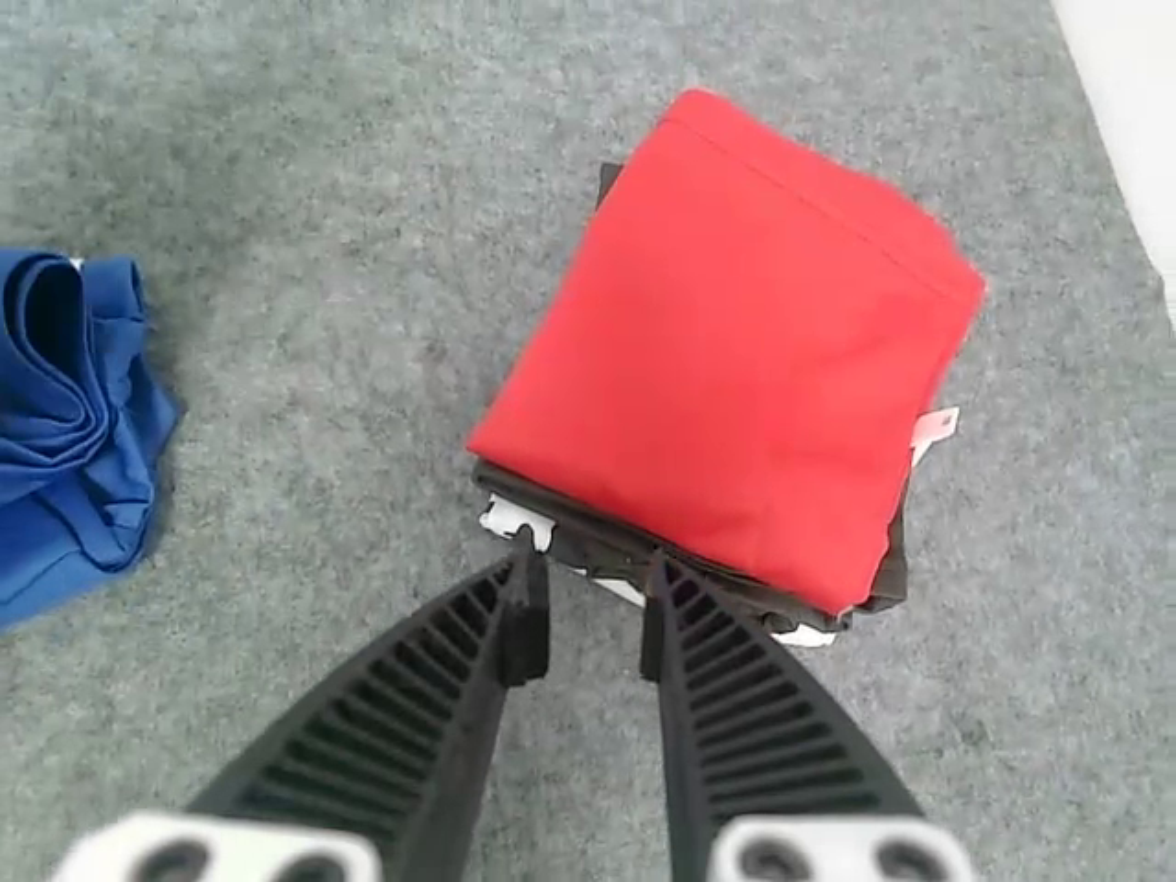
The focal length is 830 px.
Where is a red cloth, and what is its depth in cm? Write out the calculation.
Location: (732, 366)
Endpoints: (573, 263), (909, 432)
Size in pixels = √((909 − 573)² + (432 − 263)²) = 376 px
Real size ≈ 13.4 cm
Depth = focal length × real size ÷ size in pixels = 830 × 13.4 ÷ 376 = 29.6 cm
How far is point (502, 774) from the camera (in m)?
0.287
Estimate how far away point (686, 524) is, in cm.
27.6
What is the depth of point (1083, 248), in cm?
42.1
